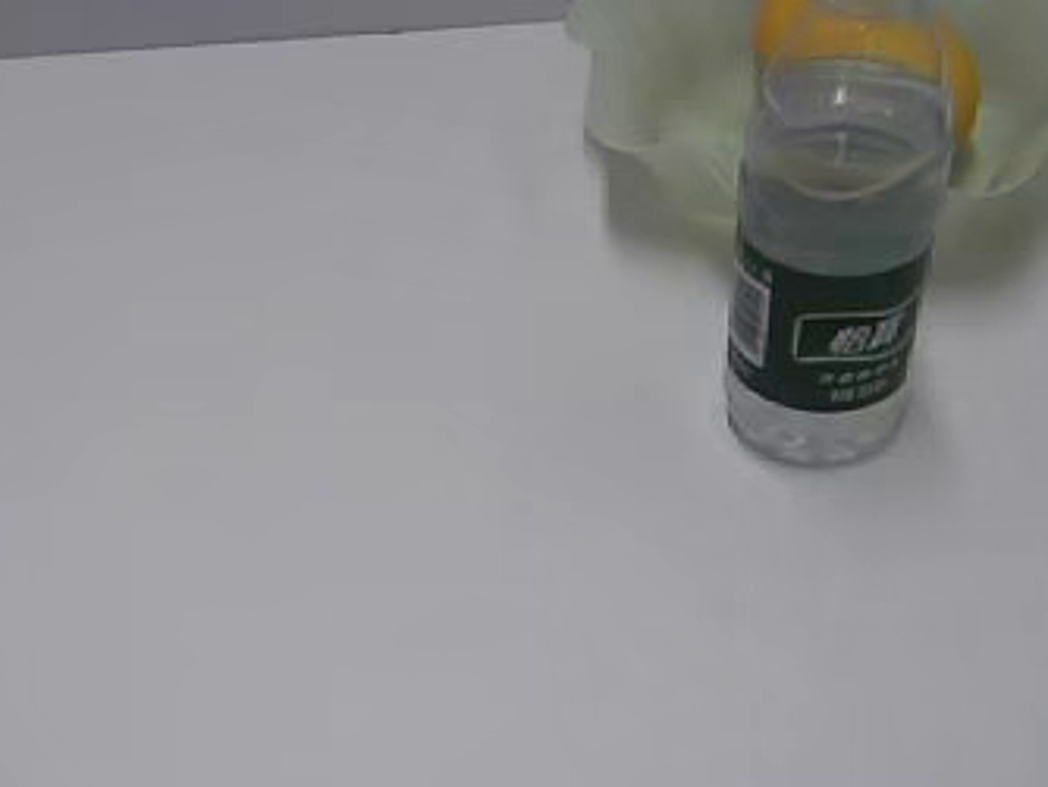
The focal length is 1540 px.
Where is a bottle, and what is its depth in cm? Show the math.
Position in the image: (851, 126)
Edge pixels: (742, 164), (947, 193)
Span in pixels = √((947 − 742)² + (193 − 164)²) = 207 px
True span ≈ 5.8 cm
Depth = focal length × true span / span in pixels = 1540 × 5.8 / 207 = 43.1 cm
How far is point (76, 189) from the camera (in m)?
0.62
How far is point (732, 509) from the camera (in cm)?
48.6
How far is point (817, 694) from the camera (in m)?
0.44
